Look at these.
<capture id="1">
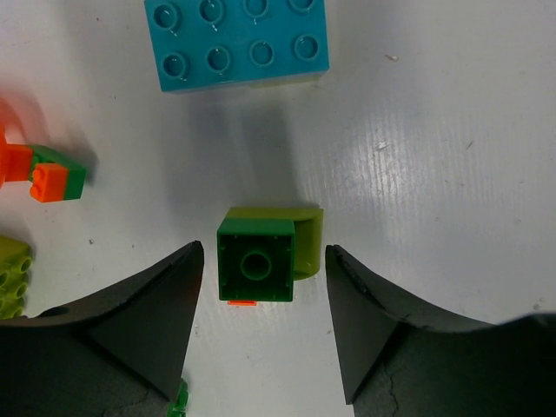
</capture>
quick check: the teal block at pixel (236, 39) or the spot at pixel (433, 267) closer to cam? The teal block at pixel (236, 39)
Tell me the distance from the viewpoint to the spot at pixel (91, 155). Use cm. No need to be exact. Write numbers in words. Seventeen centimetres
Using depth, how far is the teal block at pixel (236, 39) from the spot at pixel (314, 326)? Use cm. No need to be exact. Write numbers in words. Fifteen centimetres
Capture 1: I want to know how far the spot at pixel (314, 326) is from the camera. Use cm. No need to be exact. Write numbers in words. Twenty centimetres
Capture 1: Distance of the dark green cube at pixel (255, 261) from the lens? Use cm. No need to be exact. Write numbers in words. Fourteen centimetres
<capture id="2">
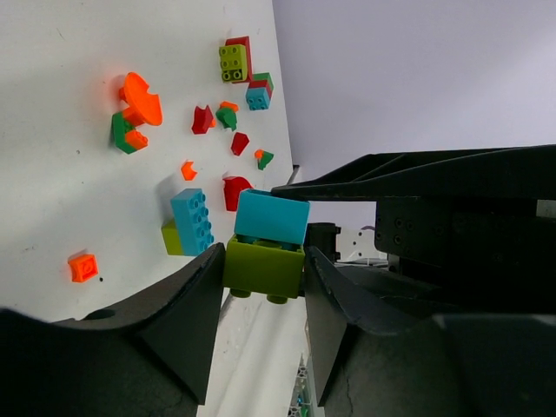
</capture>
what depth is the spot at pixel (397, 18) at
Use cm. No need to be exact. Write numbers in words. Sixty-nine centimetres
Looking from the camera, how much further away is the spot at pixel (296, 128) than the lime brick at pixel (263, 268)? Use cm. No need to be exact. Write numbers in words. Seventy-three centimetres
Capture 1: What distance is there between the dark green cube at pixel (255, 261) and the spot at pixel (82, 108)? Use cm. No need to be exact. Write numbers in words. Eleven centimetres
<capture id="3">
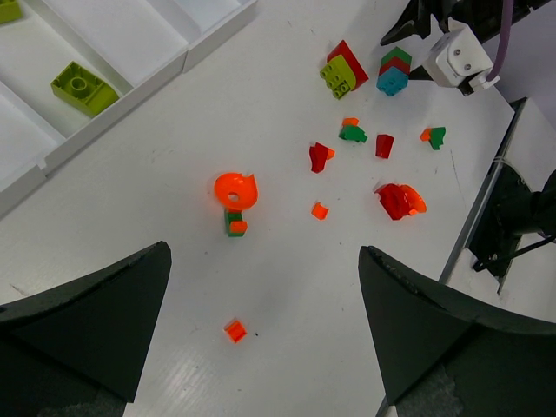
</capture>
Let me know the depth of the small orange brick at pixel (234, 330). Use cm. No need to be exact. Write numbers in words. Thirty-five centimetres
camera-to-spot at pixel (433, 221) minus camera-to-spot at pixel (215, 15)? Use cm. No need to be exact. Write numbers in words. Nine centimetres
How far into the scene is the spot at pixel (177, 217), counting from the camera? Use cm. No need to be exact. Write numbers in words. Thirty-five centimetres
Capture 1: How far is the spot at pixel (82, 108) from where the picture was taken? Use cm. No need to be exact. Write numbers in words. Seventeen centimetres
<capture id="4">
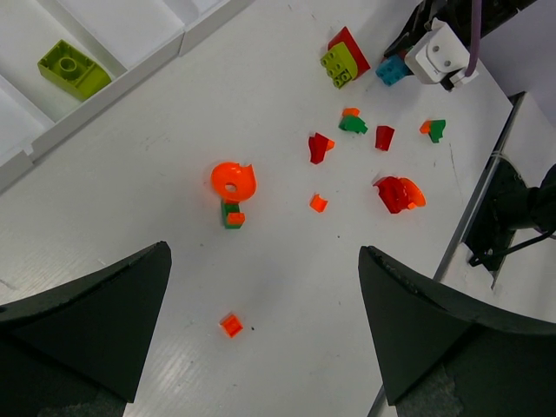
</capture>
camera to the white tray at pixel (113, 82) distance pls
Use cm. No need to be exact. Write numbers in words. Twenty-nine centimetres
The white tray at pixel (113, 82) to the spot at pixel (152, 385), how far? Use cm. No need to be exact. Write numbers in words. Twenty-seven centimetres
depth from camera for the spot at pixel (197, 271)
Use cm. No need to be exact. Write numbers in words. Thirty-four centimetres
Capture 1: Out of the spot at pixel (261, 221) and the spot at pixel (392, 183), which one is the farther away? The spot at pixel (392, 183)
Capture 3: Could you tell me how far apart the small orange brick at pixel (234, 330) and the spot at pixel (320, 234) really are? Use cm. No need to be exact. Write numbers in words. Fifteen centimetres
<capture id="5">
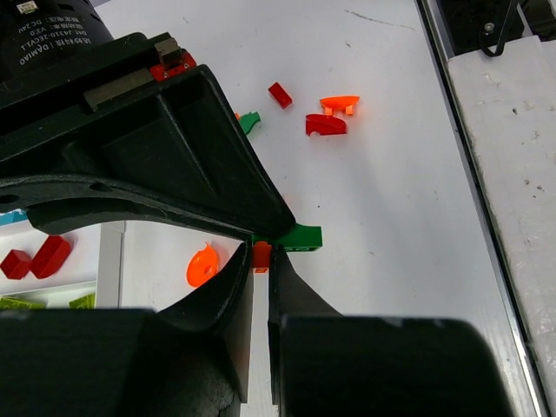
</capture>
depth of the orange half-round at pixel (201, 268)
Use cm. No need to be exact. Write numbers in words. Forty centimetres
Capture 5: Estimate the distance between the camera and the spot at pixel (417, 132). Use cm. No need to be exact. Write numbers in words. Thirty-eight centimetres
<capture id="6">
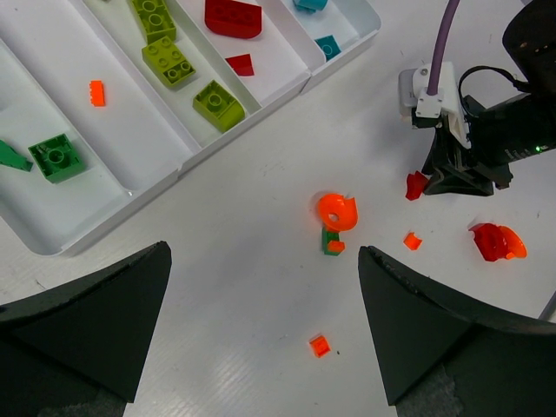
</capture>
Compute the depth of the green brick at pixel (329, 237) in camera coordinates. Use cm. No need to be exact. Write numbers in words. Thirty-eight centimetres
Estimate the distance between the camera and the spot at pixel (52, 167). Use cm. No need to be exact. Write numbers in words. Thirty-one centimetres
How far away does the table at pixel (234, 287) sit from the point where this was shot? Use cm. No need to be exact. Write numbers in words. Thirty-five centimetres
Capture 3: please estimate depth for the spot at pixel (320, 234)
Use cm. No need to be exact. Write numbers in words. Forty-two centimetres
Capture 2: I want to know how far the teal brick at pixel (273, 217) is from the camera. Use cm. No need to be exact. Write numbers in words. Fifteen centimetres
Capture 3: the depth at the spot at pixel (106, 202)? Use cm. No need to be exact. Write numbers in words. Thirty-two centimetres
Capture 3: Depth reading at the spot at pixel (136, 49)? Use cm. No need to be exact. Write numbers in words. Thirty-six centimetres
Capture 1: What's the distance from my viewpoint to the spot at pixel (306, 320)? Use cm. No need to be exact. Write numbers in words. Twenty centimetres
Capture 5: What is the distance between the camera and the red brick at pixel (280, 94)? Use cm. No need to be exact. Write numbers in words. Forty-four centimetres
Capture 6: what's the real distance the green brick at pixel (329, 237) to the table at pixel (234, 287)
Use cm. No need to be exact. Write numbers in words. Twelve centimetres
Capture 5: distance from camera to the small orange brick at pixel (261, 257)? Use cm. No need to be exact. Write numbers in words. Thirteen centimetres
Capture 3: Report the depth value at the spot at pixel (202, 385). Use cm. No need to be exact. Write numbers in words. Thirty-three centimetres
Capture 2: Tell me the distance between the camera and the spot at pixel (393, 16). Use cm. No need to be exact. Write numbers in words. Sixty-nine centimetres
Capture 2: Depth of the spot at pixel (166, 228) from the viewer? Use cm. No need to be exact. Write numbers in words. Thirty-five centimetres
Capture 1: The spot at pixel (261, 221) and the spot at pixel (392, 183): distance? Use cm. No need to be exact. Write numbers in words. Seven centimetres
